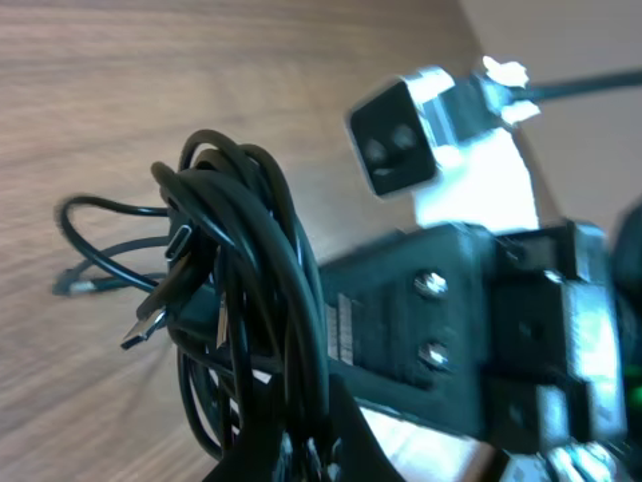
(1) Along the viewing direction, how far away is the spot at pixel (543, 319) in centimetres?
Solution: 12.5 centimeters.
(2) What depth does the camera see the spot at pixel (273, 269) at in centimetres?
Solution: 8.6 centimeters.
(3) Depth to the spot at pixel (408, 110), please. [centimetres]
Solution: 15.6 centimeters.
